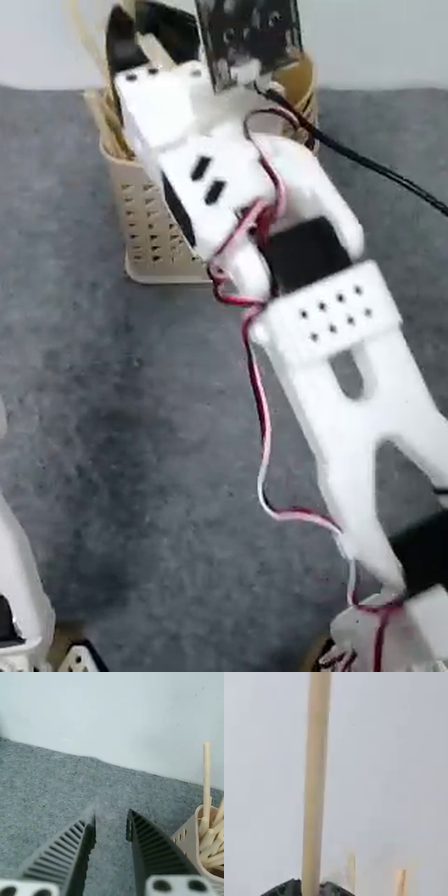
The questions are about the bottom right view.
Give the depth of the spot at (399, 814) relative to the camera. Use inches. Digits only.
15.0

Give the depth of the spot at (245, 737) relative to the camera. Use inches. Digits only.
17.8

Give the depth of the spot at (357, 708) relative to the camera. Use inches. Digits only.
14.9

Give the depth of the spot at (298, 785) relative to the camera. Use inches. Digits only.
17.0

